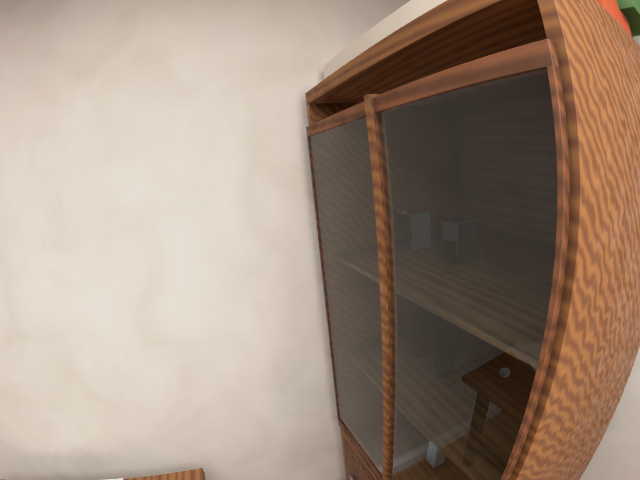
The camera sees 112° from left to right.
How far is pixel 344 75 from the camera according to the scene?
0.88m

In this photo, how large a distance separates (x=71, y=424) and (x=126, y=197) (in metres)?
1.11

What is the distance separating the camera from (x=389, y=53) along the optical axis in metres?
0.66

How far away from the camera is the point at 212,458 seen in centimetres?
133.6

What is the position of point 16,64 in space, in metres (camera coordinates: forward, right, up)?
(0.755, -1.187, 0.686)

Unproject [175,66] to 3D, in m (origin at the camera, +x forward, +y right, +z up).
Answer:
(1.018, -0.535, 0.642)

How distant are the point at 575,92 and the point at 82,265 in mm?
1447

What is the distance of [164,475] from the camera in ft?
3.52

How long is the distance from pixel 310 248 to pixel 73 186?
971mm

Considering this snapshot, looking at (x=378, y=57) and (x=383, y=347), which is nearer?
(x=378, y=57)

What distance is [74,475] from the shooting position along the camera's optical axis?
1.07 metres

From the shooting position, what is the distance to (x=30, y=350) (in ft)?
3.12

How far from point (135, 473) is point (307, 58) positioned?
6.983 feet

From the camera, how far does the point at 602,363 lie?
51.6cm

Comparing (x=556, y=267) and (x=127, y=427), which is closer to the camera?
(x=556, y=267)

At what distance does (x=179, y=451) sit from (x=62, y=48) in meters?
1.84

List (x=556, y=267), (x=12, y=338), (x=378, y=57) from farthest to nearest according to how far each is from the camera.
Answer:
1. (x=12, y=338)
2. (x=378, y=57)
3. (x=556, y=267)

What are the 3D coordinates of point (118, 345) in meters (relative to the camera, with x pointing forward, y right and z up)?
(1.106, -0.813, -0.425)

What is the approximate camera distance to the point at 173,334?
1.19 m

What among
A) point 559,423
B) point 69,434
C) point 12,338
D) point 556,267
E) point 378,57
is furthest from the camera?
point 69,434

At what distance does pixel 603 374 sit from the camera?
0.54 metres

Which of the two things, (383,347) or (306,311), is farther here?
(306,311)

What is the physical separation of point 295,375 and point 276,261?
55.2 cm
